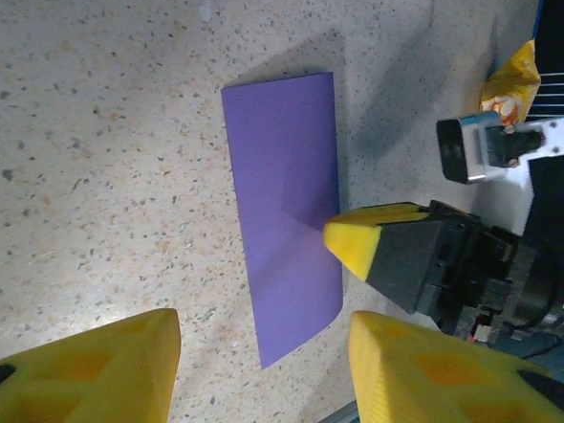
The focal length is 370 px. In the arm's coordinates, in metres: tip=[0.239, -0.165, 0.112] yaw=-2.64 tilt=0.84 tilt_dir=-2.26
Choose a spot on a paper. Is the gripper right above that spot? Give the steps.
Paper: at (287, 212)
Spot straight below the gripper: (97, 239)
Error right in the picture ≈ 0.126 m
Error up in the picture ≈ -0.009 m (as if seen from straight overhead; perspective puts the point's pixel above the landing spot)
Picture right, in the arm's axes = (cos(yaw), sin(yaw)) = (cos(-2.64), sin(-2.64)) = (-0.877, -0.481)
Picture up, in the arm's axes = (-sin(yaw), cos(yaw)) = (0.481, -0.877)
Move = error right × picture right + error up × picture up = 0.126 × (-0.877, -0.481) + (-0.009) × (0.481, -0.877) = (-0.115, -0.053) m
New position = tip + move = (0.239, -0.165) + (-0.115, -0.053) = (0.124, -0.218) m
Length of the move = √((-0.115)² + (-0.053)²) = 0.127 m
Lined up (within 0.02 m)? 0.127 ≥ 0.02, so no
